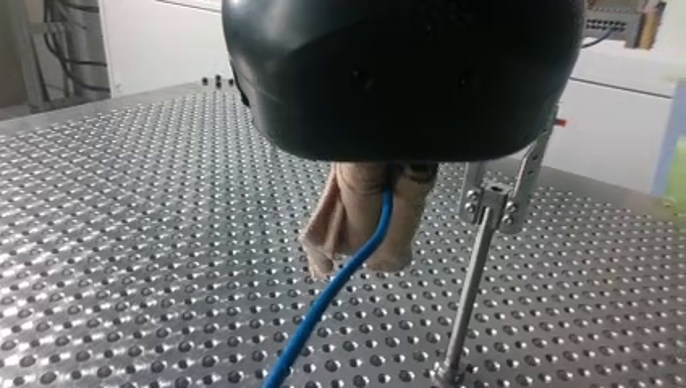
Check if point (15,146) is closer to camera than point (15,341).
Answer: No
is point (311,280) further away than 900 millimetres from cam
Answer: No
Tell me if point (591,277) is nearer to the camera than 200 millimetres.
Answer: No
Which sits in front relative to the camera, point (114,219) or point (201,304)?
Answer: Point (201,304)
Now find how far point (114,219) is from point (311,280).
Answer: 185 millimetres
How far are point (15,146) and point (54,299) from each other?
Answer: 288 millimetres
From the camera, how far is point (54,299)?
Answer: 329 millimetres
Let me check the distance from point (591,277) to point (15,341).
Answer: 411 millimetres
